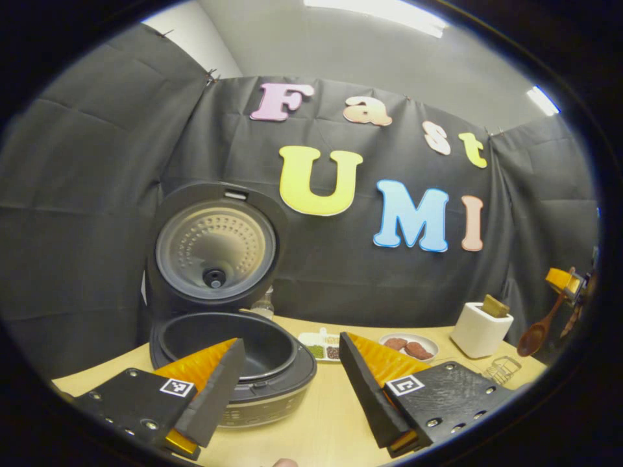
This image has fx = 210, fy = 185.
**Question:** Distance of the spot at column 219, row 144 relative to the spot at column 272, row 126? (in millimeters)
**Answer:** 260 mm

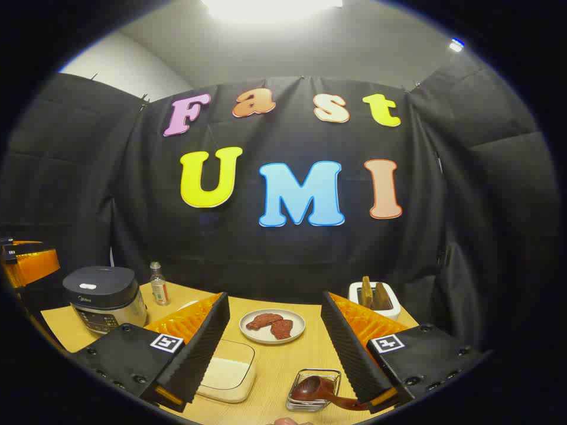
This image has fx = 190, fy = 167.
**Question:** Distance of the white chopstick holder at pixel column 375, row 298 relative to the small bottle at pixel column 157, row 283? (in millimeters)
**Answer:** 700 mm

